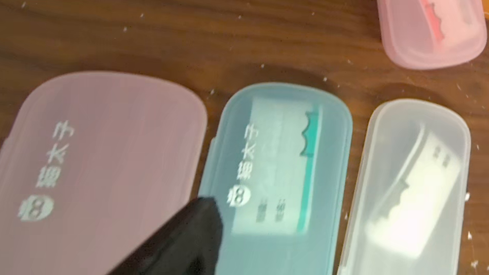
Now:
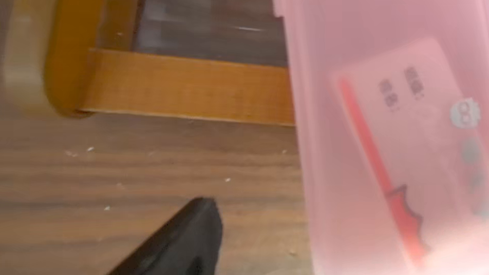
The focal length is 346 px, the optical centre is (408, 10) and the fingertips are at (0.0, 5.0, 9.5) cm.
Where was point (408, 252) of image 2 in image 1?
[434, 34]
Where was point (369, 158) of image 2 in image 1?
out of view
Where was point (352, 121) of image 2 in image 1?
out of view
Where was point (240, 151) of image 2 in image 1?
out of view
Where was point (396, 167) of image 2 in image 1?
out of view
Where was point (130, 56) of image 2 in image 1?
out of view
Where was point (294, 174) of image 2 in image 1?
[352, 16]
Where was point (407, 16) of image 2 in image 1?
out of view
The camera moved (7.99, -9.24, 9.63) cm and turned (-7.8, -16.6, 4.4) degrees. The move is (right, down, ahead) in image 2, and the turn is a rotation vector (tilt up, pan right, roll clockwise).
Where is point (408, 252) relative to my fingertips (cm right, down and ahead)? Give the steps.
Same point in image 1: (434, 34)
Lens distortion: small
Corrected for the turn = (434, 34) rotated by (7.8, 16.6, -4.4) degrees = (540, -20)
Parallax in y = -20 − 252 = -272 px
Pixels from centre = -20 − 10 = -30 px
Depth = (focal length × move down − pixels from centre × move ahead) ÷ parallax = (346 × (-9.24) − (-30) × 9.63) ÷ (-272) = (-3197.04 − (-288.9)) ÷ (-272) = -2908.14 ÷ (-272) = 10.7 cm
Right of the camera ≈ 0.0 cm
Down from the camera ≈ 7.0 cm
From the fingertips = (right, down, depth) − fingertips = (0.0, 7.0, 10.7) − (0.0, 5.0, 9.5) = (0.0, 2.0, 1.2) cm
Would the fingertips close on that exact spot? no
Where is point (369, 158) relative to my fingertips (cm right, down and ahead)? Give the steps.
Same point in image 1: out of view, so can't triangulate
Estimated depth ≈ 11.5 cm
Right of the camera ≈ -1.3 cm
Down from the camera ≈ 4.6 cm
From the fingertips = (right, down, depth) − fingertips = (-1.3, 4.6, 11.5) − (0.0, 5.0, 9.5) = (-1.3, -0.4, 2.0) cm
Would the fingertips close on that exact spot? no
